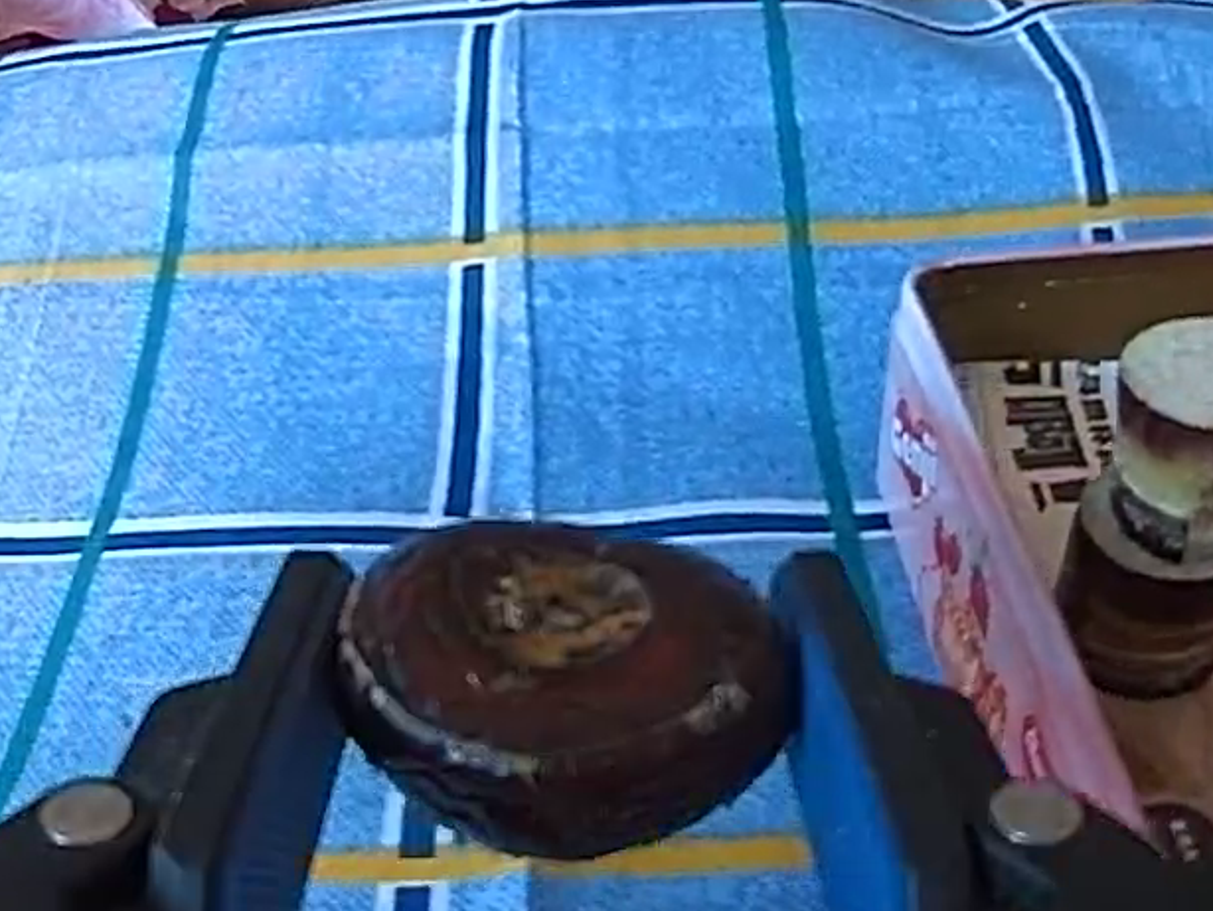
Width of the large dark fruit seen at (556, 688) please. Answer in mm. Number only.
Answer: 40
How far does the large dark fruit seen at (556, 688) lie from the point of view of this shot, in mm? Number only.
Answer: 98
